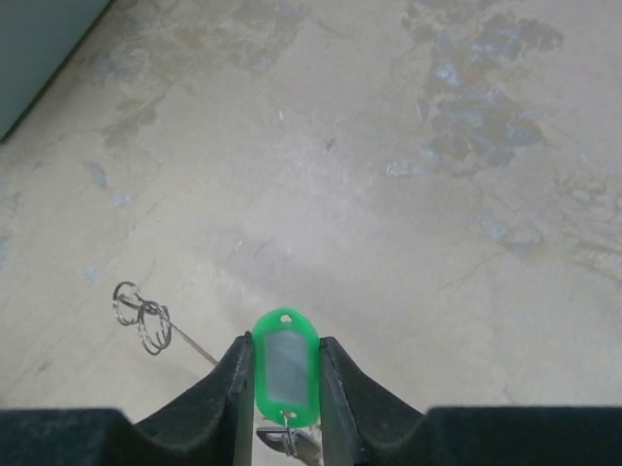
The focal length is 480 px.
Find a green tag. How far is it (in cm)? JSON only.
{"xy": [284, 334], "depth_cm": 14.1}
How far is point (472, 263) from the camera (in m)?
0.339
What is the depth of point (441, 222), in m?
0.351
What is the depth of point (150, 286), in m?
0.397
